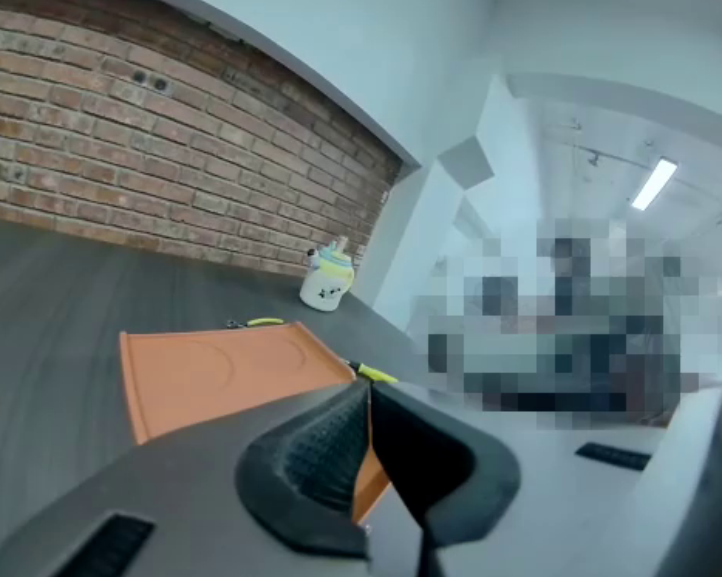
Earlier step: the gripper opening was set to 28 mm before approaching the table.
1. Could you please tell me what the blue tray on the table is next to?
The tray on the table is actually orange rather than blue, and it is next to tools with yellow-green parts.
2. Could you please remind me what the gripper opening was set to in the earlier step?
28 mm
3. Where along the depth axis is the spot seen at x=228, y=370, counting from the camera? Use cm. Number only.
22.0
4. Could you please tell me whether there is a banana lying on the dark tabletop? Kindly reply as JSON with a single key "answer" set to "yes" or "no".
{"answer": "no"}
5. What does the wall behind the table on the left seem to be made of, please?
It seems to be made of reddish-brown bricks.
